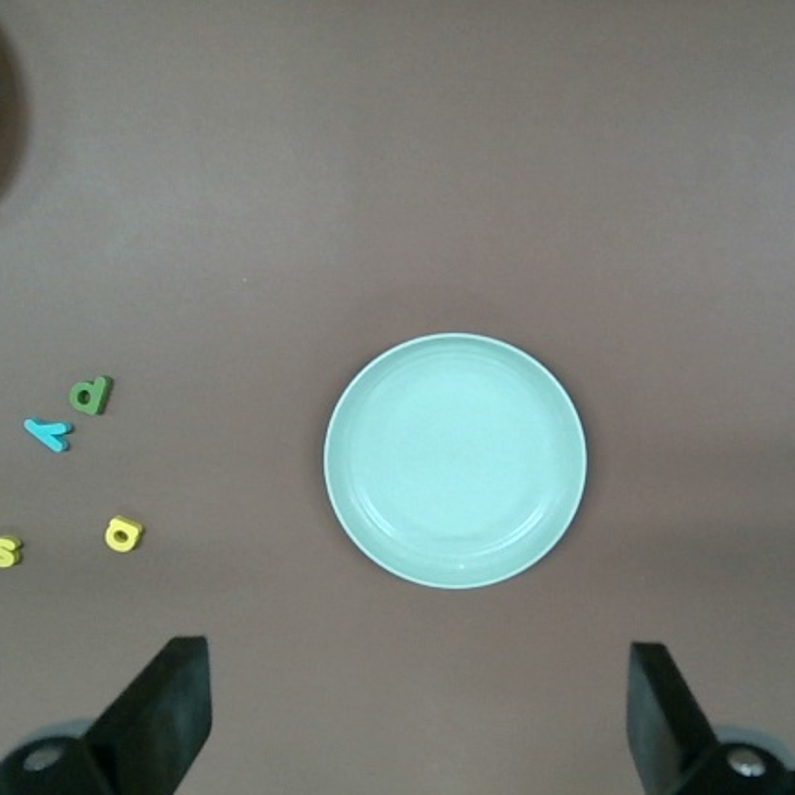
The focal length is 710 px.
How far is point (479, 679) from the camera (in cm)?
59.1
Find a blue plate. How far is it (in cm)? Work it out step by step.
Pixel: (457, 442)
Edge pixels: (324, 460), (586, 460)
Size in pixels = 586 - 324 = 262 px
Physical size ≈ 19.9 cm
Distance from the camera = focal length · physical size / size in pixels = 710 · 19.9 / 262 = 53.9 cm
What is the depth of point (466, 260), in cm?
54.2
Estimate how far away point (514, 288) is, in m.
0.544
